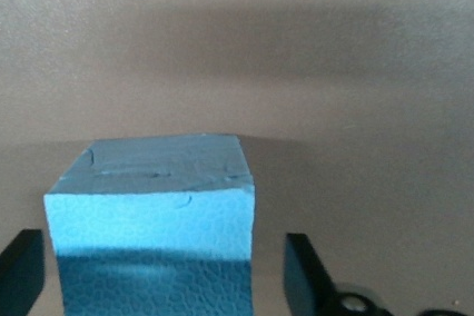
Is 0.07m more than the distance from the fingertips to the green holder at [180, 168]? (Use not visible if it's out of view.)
not visible
